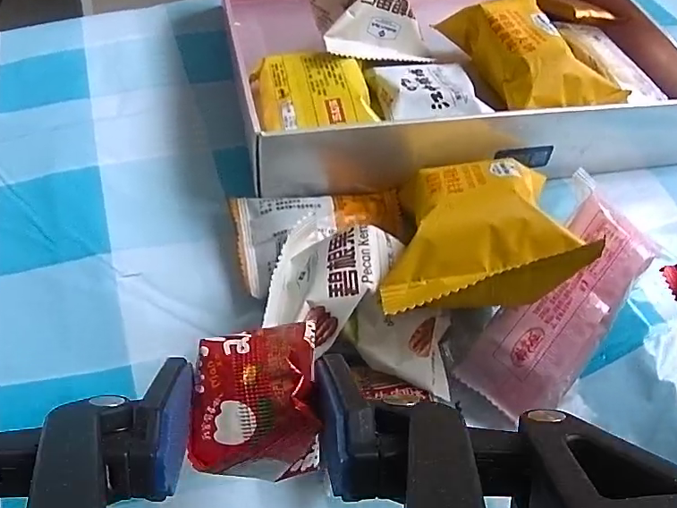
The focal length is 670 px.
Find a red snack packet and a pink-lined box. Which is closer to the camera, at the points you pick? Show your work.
Red snack packet: pixel (255, 399), depth ≈ 14.0 cm
Pink-lined box: pixel (483, 153), depth ≈ 29.2 cm
Depths: 14.0 < 29.2
Answer: red snack packet
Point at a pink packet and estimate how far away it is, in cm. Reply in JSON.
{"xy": [563, 318], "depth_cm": 22.6}
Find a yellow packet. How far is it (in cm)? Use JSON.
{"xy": [483, 247], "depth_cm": 20.9}
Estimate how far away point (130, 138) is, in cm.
33.8
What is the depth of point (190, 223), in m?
0.298
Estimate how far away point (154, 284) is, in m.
0.275
